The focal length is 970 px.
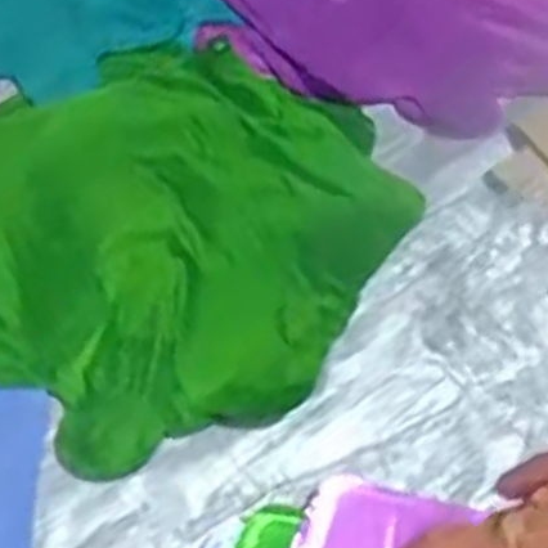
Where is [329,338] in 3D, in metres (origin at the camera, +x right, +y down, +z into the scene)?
(0.026, 0.030, 0.449)

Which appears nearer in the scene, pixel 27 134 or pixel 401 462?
pixel 401 462

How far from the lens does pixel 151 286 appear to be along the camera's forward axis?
47.4cm

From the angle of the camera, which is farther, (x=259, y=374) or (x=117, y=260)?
(x=117, y=260)

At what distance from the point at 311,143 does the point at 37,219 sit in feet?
0.50

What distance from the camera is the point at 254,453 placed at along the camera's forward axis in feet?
1.38

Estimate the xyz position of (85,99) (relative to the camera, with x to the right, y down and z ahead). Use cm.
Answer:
(-10.6, -9.8, 54.9)

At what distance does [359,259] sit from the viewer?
0.48 metres

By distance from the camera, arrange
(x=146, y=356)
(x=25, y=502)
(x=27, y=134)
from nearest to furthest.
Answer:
1. (x=25, y=502)
2. (x=146, y=356)
3. (x=27, y=134)

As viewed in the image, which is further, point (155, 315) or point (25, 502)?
point (155, 315)

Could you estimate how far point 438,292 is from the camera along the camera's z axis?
479 millimetres

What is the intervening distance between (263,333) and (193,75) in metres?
0.18

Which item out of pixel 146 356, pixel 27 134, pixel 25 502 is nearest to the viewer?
pixel 25 502

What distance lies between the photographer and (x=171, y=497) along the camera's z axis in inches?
15.97

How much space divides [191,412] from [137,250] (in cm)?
9.9

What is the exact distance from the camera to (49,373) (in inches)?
17.26

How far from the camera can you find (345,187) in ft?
1.69

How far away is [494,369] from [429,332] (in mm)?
35

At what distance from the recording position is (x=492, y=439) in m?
0.43

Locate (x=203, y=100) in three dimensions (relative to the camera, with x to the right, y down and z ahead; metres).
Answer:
(-0.039, -0.097, 0.547)

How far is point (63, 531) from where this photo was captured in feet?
1.29

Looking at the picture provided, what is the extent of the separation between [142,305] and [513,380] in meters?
0.18

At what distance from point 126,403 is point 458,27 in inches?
12.66
